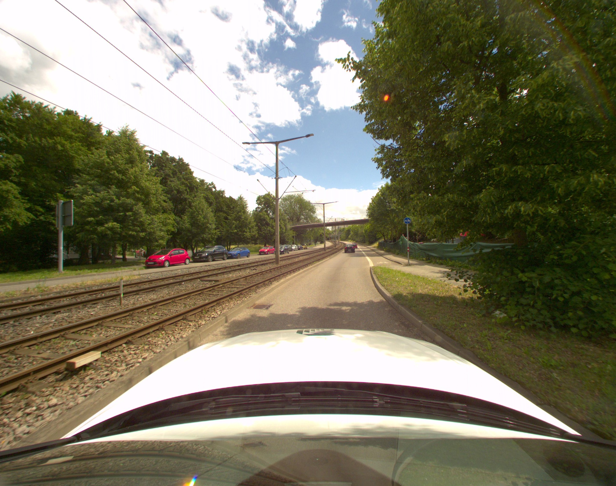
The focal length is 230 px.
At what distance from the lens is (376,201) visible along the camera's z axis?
98.4 ft

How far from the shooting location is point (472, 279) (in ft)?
12.5

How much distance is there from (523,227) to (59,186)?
2904 cm

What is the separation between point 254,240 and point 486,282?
45.7m

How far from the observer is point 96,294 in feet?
25.9

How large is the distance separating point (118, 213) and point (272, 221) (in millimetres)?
32495

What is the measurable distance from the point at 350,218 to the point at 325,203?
1995 centimetres

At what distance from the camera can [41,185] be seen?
18.1m

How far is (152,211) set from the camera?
1990cm

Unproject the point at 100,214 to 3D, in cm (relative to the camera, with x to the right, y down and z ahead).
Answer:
(-1503, -193, 1635)

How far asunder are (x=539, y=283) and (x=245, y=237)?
35960mm

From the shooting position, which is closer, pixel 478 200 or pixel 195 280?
pixel 478 200

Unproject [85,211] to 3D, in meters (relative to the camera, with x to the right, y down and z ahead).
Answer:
(-15.36, -2.05, 15.62)

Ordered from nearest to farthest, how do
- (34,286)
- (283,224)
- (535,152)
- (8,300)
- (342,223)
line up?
1. (535,152)
2. (8,300)
3. (34,286)
4. (283,224)
5. (342,223)

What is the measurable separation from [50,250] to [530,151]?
3616 cm

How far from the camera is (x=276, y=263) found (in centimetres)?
1911

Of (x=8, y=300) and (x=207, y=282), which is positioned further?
(x=207, y=282)

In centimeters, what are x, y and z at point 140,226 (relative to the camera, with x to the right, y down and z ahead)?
(-1332, -114, 1787)

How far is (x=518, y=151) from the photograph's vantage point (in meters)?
3.17

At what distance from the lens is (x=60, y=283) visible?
9723mm

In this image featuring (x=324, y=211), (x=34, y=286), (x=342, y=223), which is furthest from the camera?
(x=342, y=223)

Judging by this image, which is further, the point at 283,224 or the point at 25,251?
the point at 283,224

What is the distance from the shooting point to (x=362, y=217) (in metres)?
66.1
